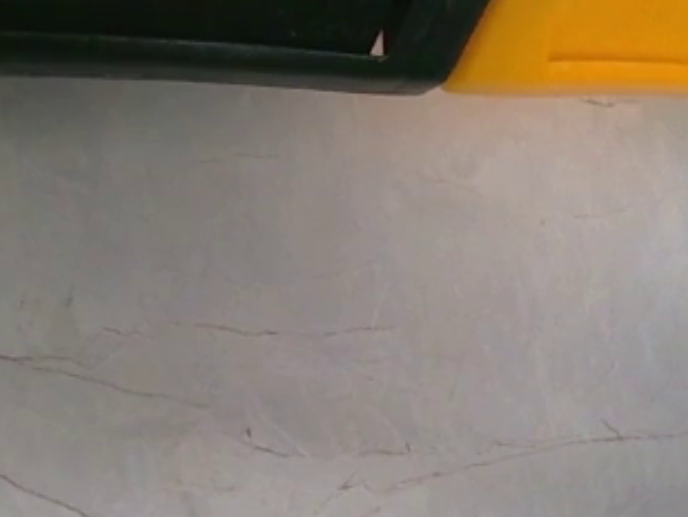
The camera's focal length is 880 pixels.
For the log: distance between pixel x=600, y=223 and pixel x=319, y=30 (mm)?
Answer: 104 mm or so.
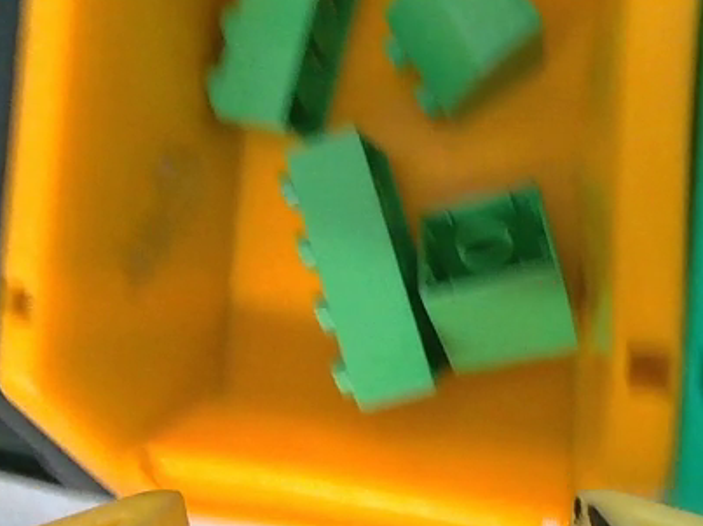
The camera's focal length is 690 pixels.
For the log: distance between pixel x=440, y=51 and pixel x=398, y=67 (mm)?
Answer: 19 mm or so.
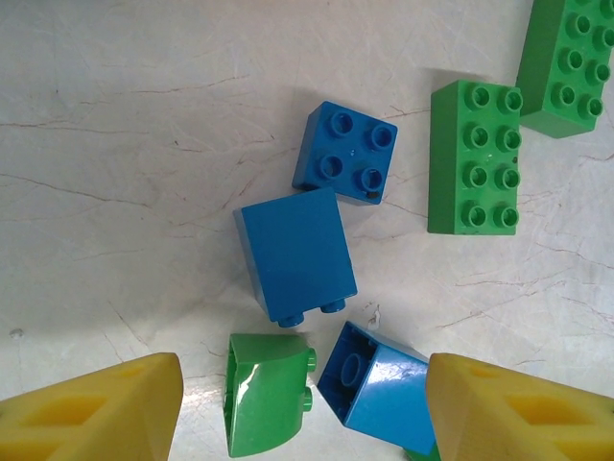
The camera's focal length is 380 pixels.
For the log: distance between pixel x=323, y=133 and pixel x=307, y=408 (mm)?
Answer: 105 mm or so.
